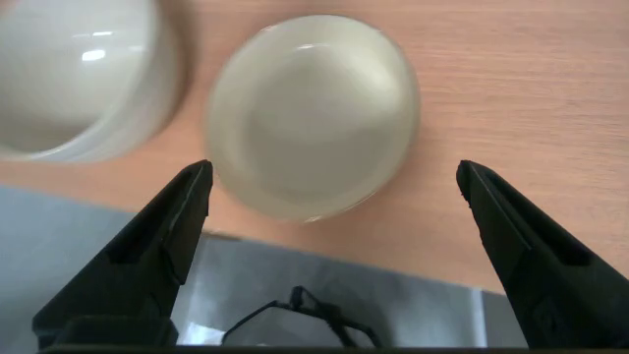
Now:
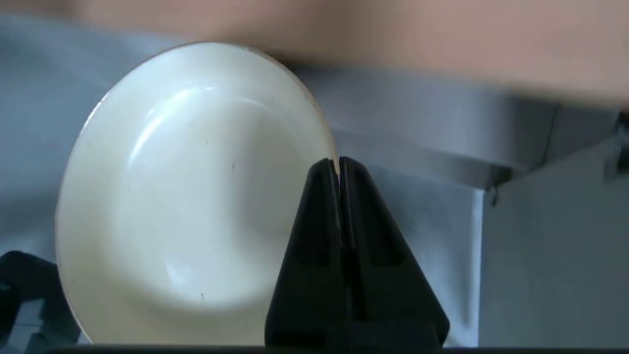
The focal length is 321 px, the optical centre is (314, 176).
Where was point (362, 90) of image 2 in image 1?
hidden
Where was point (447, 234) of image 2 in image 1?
[449, 313]
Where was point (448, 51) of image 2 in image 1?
[474, 274]
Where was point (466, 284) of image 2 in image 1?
out of view
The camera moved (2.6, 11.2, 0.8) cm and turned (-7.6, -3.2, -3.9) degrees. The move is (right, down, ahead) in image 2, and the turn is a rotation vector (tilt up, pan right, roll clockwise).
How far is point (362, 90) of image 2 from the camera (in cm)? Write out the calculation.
Match in image 1: hidden, so can't triangulate
Estimated depth ≈ 55.1 cm
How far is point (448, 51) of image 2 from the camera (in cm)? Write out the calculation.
Match in image 1: (474, 274)
Lens distortion: small
With the camera's turn undone = (474, 274) rotated by (7.6, 3.2, 3.9) degrees = (486, 242)
Shift in y = 242 - 51 = 191 px
Pixels from centre = 242 - 176 = 66 px
Depth = (focal length · move down - pixels from centre · move ahead) / shift = (321 · 11.2 - 66 · 0.8) / 191 = (3595.2 - 52.8) / 191 = 3542.4 / 191 = 18.5 cm
